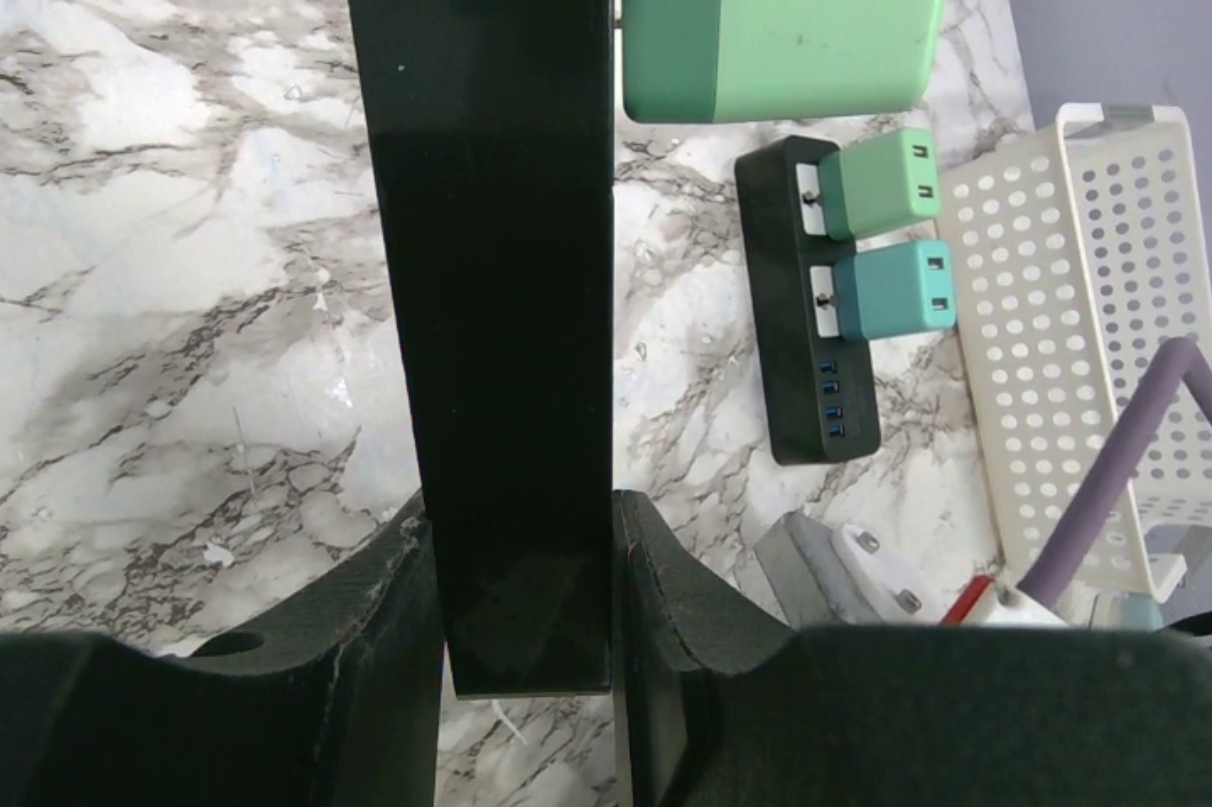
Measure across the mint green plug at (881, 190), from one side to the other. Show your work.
Real size ≈ 4.2 cm
Opposite edges: (867, 140), (892, 228)
Size in the image = √((892 - 867)² + (228 - 140)²) = 91 px
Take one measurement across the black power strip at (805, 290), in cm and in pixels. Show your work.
Real size ≈ 15.3 cm
Opposite edges: (786, 139), (828, 461)
Size in the image = √((828 - 786)² + (461 - 139)²) = 325 px
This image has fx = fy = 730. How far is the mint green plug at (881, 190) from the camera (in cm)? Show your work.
Depth = focal length × real size / size in the image = 730 × 4.2 / 91 = 33.7 cm
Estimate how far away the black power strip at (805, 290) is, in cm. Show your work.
Depth = focal length × real size / size in the image = 730 × 15.3 / 325 = 34.4 cm
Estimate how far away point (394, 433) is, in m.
0.255
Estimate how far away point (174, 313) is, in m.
0.218
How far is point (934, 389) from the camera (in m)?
0.461
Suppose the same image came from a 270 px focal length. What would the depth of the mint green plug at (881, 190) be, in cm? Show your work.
Depth = focal length × real size / size in the image = 270 × 4.2 / 91 = 12.5 cm
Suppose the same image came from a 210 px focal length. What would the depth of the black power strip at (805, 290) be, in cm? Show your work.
Depth = focal length × real size / size in the image = 210 × 15.3 / 325 = 9.9 cm
